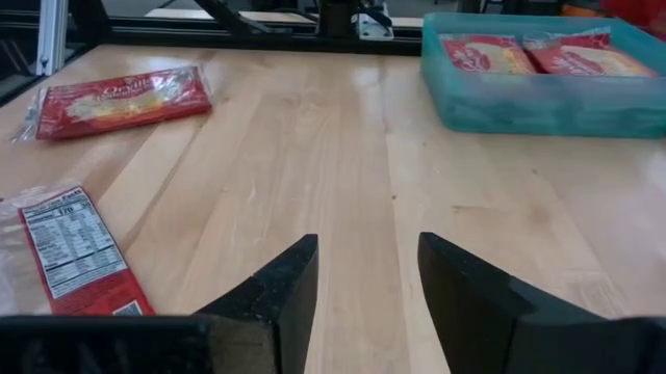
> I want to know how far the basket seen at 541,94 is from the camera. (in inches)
Roughly 11.7 inches from the viewpoint.
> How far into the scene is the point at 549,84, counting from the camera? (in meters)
About 0.294 meters.
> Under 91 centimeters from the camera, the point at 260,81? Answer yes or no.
yes
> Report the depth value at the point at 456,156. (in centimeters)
It's about 31.6 centimeters away.
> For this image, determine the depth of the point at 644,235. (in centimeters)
It's about 24.9 centimeters away.
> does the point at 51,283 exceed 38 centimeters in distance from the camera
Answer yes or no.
no
